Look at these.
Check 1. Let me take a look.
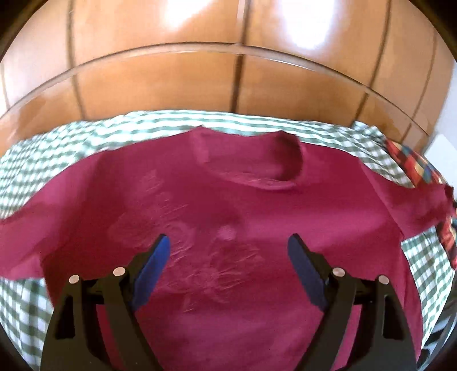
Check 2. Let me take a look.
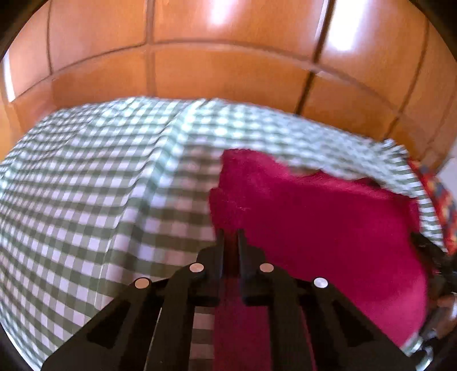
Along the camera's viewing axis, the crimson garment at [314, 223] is fourteen centimetres out.
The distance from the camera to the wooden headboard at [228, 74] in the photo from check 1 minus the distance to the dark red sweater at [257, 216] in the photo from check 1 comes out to fifteen centimetres.
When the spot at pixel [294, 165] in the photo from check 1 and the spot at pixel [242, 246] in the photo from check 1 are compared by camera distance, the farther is the spot at pixel [294, 165] in the photo from check 1.
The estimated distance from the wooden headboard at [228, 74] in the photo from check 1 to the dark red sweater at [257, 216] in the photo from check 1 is thirty-two centimetres.
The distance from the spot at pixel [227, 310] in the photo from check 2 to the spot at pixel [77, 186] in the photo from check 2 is twenty-five centimetres.
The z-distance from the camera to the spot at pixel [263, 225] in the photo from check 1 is sixteen centimetres.
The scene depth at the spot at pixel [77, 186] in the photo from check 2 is nineteen centimetres.
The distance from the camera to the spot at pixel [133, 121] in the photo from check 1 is twenty-seven centimetres.
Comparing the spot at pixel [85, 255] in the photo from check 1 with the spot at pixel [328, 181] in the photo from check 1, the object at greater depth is the spot at pixel [328, 181] in the photo from check 1.
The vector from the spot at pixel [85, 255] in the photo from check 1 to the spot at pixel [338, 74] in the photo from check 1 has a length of fifty-nine centimetres.
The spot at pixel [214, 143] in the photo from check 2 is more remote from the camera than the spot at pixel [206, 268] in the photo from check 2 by nineteen centimetres.
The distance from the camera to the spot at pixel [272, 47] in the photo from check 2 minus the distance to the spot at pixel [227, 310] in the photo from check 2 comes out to twenty centimetres.
